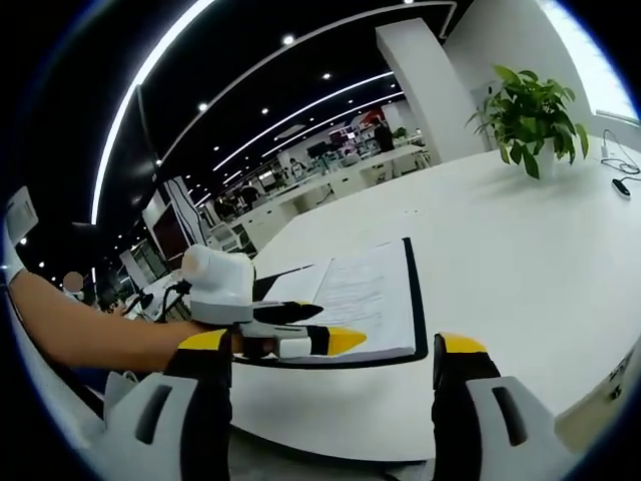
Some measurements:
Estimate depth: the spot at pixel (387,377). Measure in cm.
20.9
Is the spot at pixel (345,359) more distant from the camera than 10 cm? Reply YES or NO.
YES
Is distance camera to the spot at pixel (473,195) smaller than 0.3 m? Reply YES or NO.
NO
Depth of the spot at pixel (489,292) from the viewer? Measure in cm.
23.2
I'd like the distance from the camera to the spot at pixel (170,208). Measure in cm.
54.4
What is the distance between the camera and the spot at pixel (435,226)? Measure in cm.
46.3
